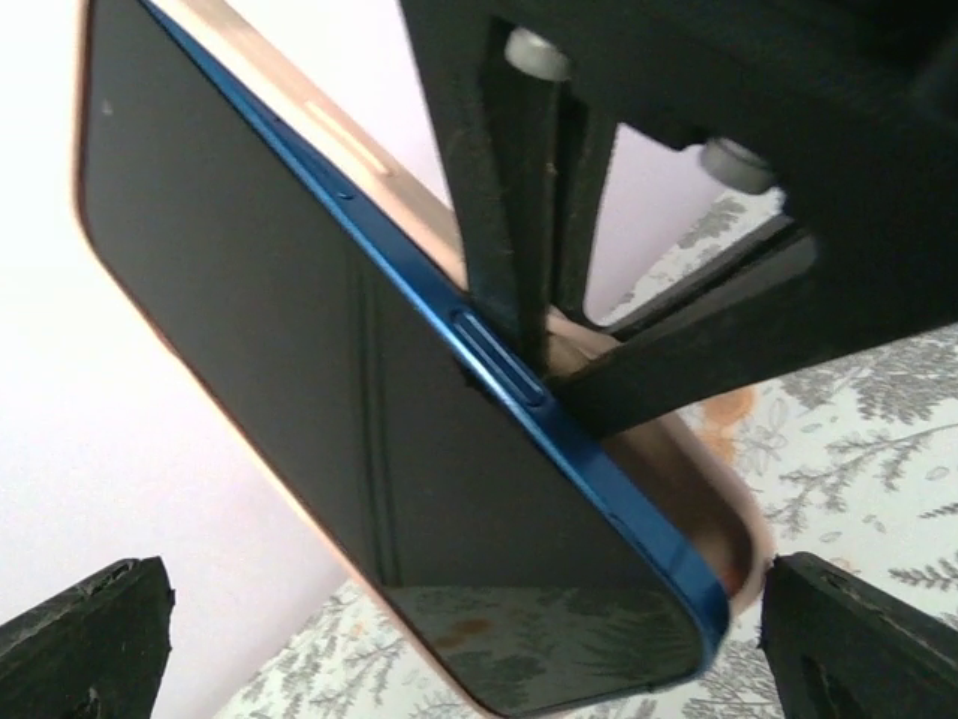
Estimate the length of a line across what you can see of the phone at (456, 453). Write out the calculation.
True size ≈ 14.4 cm
Edge pixels: (81, 102), (693, 675)
Apparent size = √((693 − 81)² + (675 − 102)²) = 838 px
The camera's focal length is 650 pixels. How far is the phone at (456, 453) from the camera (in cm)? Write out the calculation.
Depth = focal length × true size ÷ apparent size = 650 × 14.4 ÷ 838 = 11.2 cm
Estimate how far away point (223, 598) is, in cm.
45.2
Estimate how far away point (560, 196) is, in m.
0.09
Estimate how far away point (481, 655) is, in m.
0.13
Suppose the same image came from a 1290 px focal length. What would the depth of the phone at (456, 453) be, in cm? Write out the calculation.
Depth = focal length × true size ÷ apparent size = 1290 × 14.4 ÷ 838 = 22.2 cm
